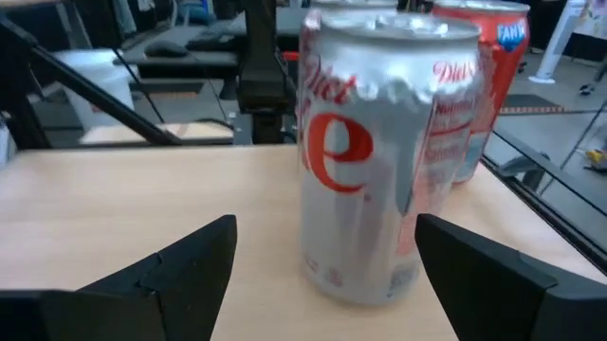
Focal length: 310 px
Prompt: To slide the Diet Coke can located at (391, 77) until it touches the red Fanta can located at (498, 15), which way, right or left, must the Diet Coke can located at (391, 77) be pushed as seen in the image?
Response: right

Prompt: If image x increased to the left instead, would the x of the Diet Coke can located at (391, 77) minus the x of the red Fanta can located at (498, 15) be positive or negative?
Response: positive

